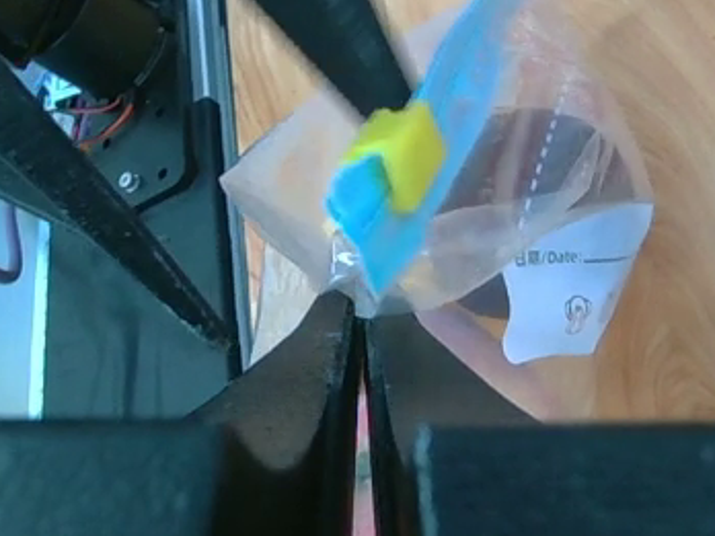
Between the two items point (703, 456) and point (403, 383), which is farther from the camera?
point (403, 383)

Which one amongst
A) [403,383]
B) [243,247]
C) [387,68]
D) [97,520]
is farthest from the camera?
[243,247]

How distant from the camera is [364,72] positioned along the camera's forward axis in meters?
0.12

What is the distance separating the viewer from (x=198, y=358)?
367 millimetres

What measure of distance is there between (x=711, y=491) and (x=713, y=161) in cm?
26.5

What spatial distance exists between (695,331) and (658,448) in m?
0.24

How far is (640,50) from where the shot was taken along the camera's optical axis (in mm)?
296

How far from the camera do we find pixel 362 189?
9.5 centimetres

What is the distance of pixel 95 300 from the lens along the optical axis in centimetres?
41.3

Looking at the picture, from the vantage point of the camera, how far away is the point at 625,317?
271 millimetres

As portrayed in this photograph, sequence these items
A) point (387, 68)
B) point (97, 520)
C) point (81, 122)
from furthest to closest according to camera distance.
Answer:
point (81, 122), point (387, 68), point (97, 520)

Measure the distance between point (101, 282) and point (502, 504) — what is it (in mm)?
407

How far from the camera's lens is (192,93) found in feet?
1.39

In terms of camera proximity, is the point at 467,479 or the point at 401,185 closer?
the point at 467,479

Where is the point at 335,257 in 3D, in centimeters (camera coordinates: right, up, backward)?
(-0.3, 0.2, -12.4)

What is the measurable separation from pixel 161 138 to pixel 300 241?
31.3 centimetres

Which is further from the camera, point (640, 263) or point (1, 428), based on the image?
point (640, 263)

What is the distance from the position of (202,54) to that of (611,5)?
0.739 ft

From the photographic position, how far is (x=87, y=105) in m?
0.46

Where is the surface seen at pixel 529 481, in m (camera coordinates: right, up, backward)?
(0.007, -0.009, -0.033)

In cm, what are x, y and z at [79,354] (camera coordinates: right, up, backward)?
(-14.0, -4.3, -40.8)

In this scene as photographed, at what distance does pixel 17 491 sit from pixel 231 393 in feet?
0.19

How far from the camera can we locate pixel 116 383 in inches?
15.30
